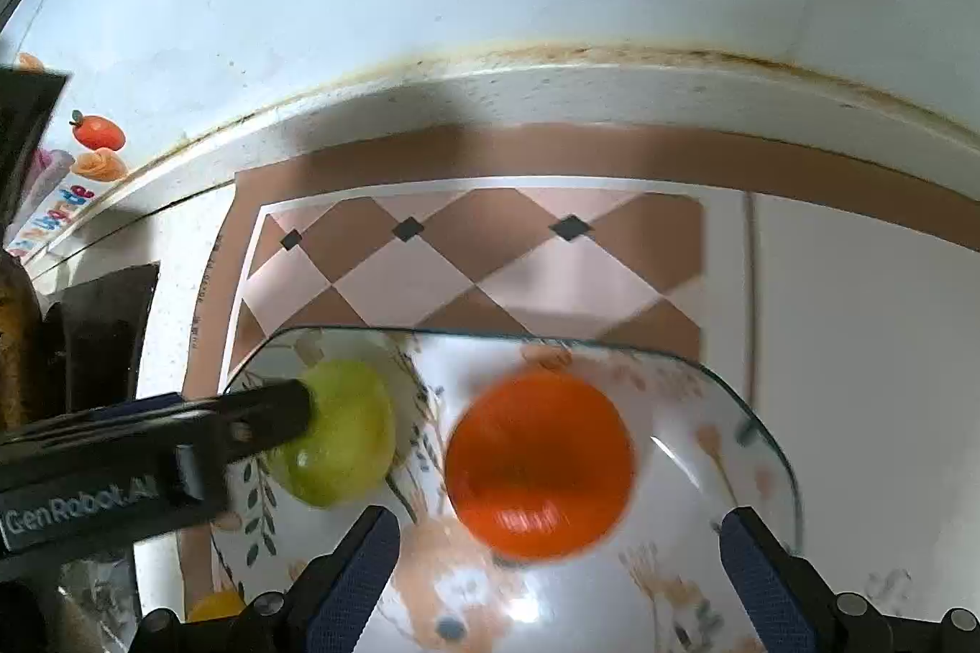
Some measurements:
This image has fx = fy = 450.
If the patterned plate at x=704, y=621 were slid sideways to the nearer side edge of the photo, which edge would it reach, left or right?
right
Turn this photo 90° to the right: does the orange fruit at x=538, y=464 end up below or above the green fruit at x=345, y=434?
below
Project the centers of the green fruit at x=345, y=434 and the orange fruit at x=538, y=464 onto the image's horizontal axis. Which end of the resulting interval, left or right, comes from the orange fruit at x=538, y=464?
right
